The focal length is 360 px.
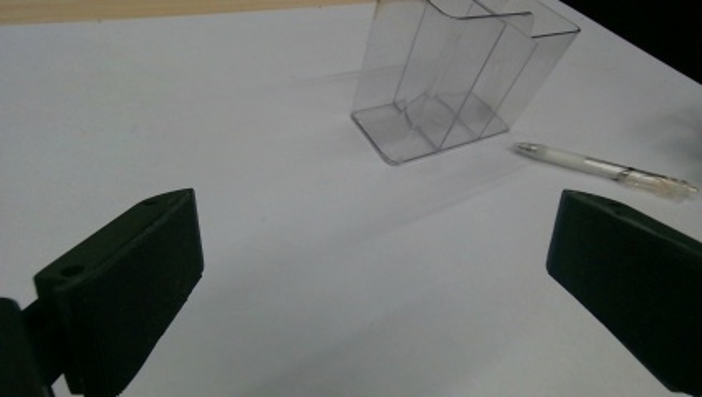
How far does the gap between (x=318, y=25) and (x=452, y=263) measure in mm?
266

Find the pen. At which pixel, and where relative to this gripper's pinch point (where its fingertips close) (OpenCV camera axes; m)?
(603, 166), offset (0.185, -0.027, 0.164)

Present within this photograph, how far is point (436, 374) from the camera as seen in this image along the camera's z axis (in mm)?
163

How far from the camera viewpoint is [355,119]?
0.263m

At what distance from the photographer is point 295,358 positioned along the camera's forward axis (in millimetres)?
157

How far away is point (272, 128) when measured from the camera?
246 millimetres

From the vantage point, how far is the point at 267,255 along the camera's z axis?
0.185 meters

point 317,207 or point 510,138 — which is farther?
point 510,138

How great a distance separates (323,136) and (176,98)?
4.12 inches

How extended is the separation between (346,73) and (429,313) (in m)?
0.208

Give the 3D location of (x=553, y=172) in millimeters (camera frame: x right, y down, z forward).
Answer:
(155, -20, 273)

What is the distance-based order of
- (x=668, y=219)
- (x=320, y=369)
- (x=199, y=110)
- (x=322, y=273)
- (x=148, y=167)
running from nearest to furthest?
(x=320, y=369) → (x=322, y=273) → (x=148, y=167) → (x=199, y=110) → (x=668, y=219)

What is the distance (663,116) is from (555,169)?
0.198 m

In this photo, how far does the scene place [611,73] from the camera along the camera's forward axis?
411mm

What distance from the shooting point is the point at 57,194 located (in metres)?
0.184

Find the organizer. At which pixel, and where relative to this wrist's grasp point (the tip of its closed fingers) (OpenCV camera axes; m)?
(459, 75), offset (0.051, -0.071, 0.088)

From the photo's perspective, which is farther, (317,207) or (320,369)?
(317,207)

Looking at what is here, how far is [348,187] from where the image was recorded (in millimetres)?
224

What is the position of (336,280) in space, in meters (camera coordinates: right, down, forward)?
(-0.007, 0.042, 0.184)
